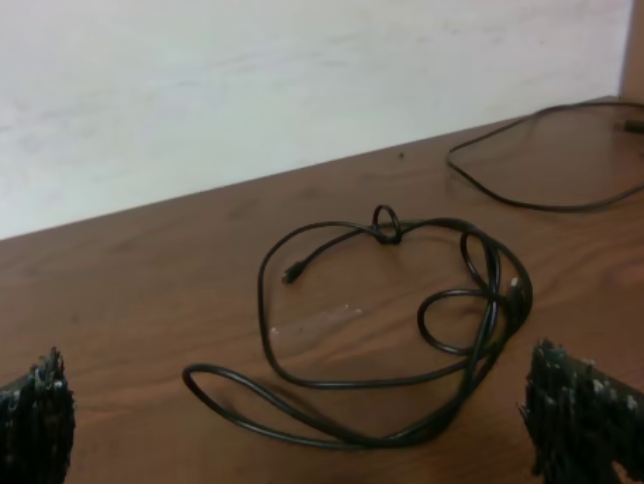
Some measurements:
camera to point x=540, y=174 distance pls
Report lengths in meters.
About 0.494m.
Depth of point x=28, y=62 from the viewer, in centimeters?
That's 48.6cm.
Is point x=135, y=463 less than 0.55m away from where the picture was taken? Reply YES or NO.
YES.
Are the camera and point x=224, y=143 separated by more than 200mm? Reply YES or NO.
YES.
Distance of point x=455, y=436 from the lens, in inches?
Depth: 10.3in.
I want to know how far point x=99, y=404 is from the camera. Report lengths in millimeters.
The depth is 317mm.
